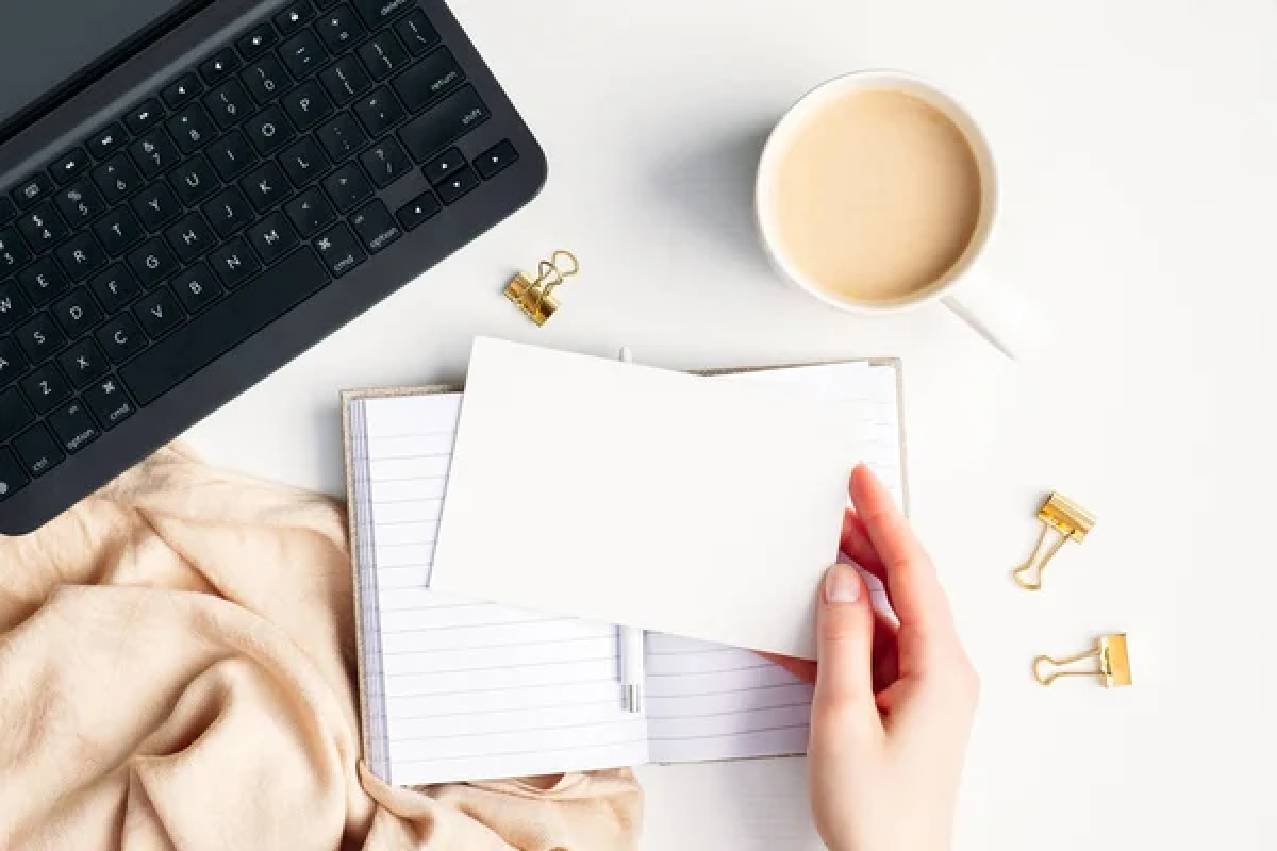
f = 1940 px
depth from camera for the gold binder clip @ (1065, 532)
77.8 cm.
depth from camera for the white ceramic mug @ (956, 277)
72.5 cm.
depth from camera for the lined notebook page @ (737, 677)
77.6 cm.
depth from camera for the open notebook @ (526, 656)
77.4 cm.
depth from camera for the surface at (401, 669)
77.2 cm.
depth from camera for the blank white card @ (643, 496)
77.1 cm.
